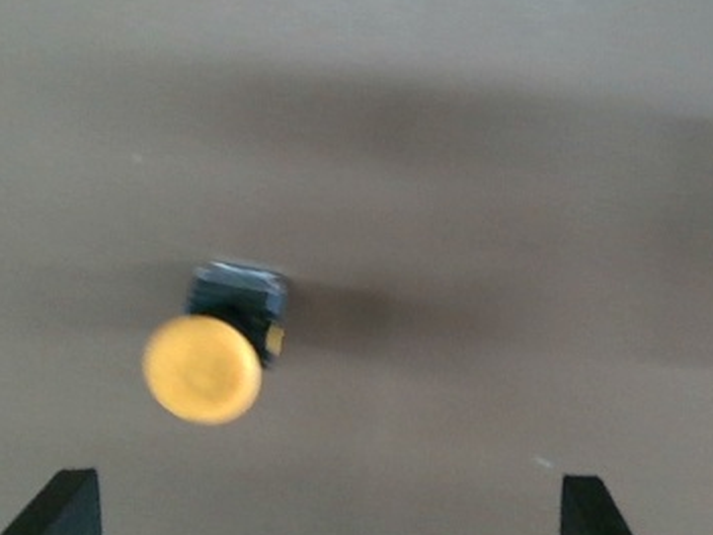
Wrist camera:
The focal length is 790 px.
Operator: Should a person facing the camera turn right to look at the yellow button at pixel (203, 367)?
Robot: Yes
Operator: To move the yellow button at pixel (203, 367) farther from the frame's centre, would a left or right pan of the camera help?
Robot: Right
